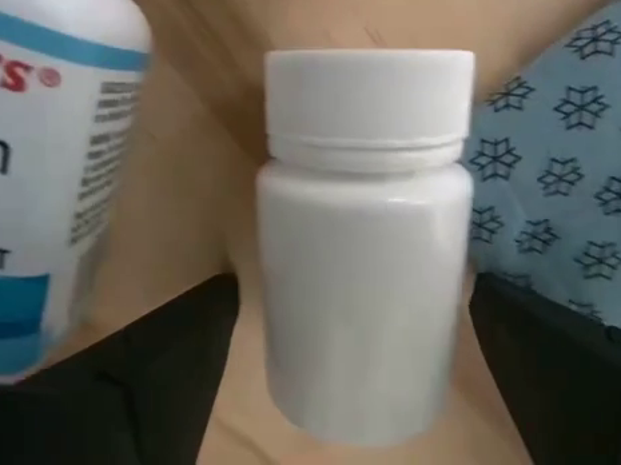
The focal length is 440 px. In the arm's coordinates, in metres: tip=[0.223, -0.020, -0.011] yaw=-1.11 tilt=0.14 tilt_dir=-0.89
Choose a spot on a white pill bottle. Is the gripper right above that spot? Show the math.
White pill bottle: at (362, 238)
Where the gripper would land: (363, 298)
Error right in the image ≈ -0.006 m
Error up in the image ≈ 0.023 m
Image right, in the arm's axes = (cos(yaw), sin(yaw)) = (cos(-1.11), sin(-1.11)) = (0.445, -0.896)
Image up, in the arm's axes = (-sin(yaw), cos(yaw)) = (0.896, 0.445)
Move = error right * image right + error up * image up = -0.006 * (0.445, -0.896) + 0.023 * (0.896, 0.445) = (0.018, 0.016) m
Target = tip + move = (0.223, -0.020) + (0.018, 0.016) = (0.241, -0.004) m
Distance to move = sqrt(0.018^2 + 0.016^2) = 0.024 m
Lined up (within 0.02 m)? 0.024 >= 0.02, so no
